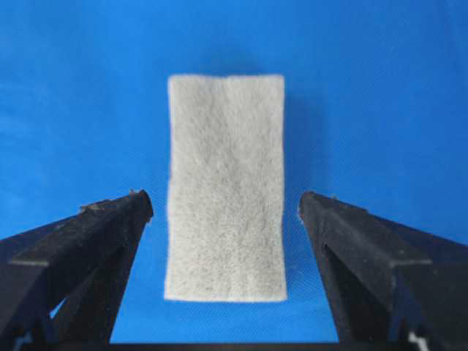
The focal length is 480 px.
Work out how far the sponge at pixel (225, 186) is from the camera's viewpoint.
=> Approximately 23.8 centimetres
From this photo, how wide is the sponge at pixel (225, 186)?
=> Approximately 5.8 centimetres
Length of the sponge at pixel (225, 186)?
=> Approximately 11.4 centimetres
